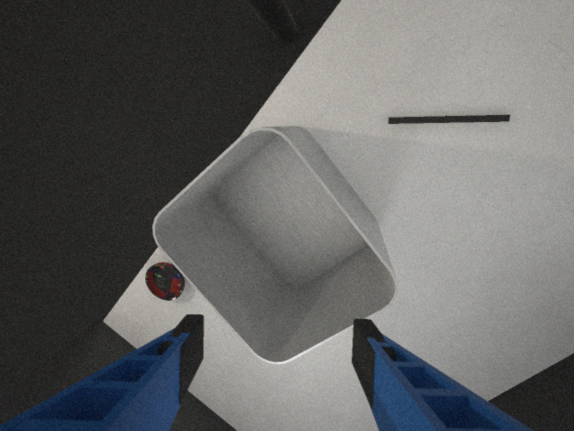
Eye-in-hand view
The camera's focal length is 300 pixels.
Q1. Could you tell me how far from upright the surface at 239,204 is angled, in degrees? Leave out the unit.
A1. 90

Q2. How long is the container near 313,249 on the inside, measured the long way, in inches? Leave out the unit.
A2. 10

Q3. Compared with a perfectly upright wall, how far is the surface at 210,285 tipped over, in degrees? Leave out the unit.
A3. 0

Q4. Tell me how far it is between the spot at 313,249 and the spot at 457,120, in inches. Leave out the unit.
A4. 13

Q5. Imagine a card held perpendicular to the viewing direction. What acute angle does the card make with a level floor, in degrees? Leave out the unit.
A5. 20

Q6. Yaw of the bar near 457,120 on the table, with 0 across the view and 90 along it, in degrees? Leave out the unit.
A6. 1

